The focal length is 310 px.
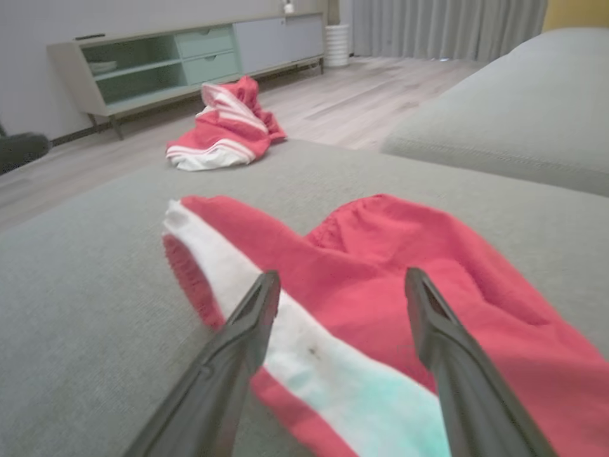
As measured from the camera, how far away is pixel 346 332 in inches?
5.29

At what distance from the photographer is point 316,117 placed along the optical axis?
194.4 cm

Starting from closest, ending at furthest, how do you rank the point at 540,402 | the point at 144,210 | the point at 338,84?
the point at 540,402 → the point at 144,210 → the point at 338,84

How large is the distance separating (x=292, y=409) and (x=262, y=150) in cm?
37.2

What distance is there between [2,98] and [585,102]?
96.21 inches

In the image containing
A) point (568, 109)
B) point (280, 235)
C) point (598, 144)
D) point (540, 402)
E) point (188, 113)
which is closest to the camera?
point (540, 402)

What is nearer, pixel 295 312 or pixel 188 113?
pixel 295 312

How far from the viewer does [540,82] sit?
0.68 meters

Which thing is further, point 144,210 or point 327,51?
point 327,51

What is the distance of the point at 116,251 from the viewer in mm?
303

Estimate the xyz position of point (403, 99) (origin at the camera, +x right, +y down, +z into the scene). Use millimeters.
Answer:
(666, -860, 2103)

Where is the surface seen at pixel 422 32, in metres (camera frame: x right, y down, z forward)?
(1.263, -2.102, 3.369)

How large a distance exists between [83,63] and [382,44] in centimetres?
311.6

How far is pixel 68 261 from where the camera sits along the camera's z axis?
1.008 feet

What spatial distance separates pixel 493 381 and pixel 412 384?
0.05m

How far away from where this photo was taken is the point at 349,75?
116.58 inches

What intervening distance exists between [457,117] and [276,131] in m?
0.33

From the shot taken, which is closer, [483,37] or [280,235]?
[280,235]

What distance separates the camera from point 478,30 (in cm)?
301.8

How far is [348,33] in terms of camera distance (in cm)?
334.6

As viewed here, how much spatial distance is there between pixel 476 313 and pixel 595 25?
2.78m

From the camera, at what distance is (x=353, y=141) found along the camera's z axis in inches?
60.71

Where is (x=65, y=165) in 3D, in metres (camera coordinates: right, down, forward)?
(-1.189, -0.309, 1.688)
